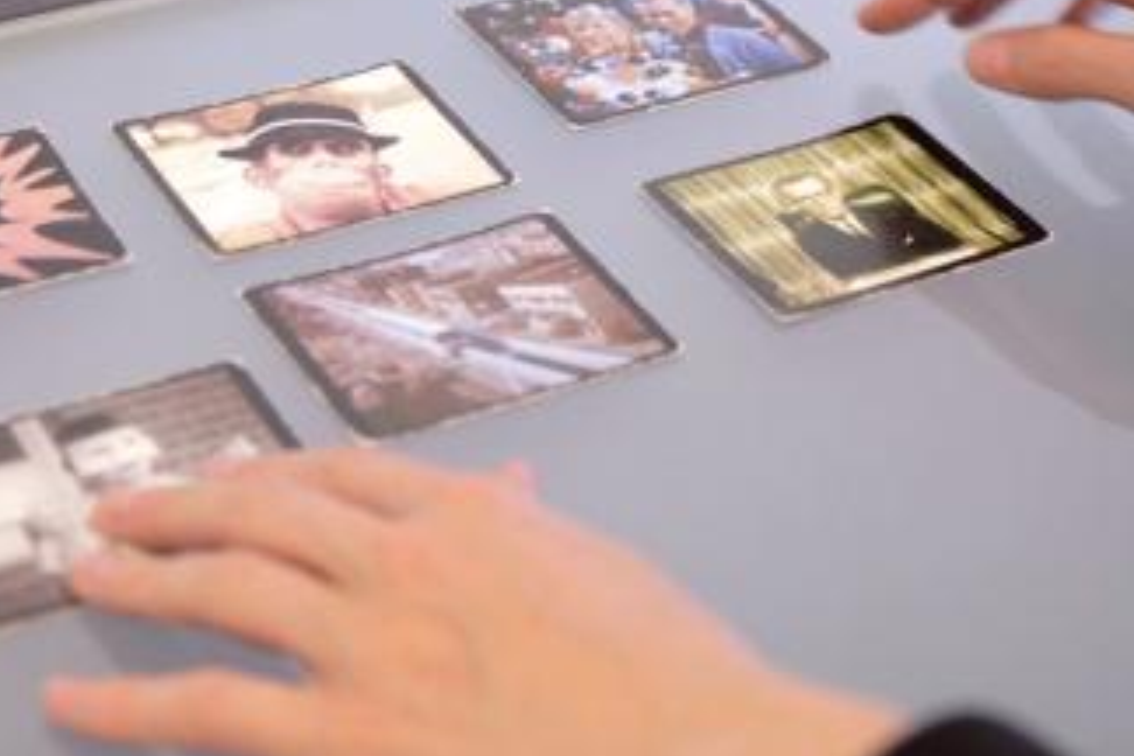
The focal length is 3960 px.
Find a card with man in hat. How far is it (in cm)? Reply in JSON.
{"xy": [313, 159], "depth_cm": 104.7}
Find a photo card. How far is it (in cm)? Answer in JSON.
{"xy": [460, 327], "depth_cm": 99.4}
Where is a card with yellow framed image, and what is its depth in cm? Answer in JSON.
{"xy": [845, 215], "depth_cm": 105.7}
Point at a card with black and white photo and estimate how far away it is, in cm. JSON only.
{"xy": [64, 474], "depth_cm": 93.9}
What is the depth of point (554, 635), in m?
0.836
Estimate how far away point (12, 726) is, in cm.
88.7
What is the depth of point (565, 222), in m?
1.038
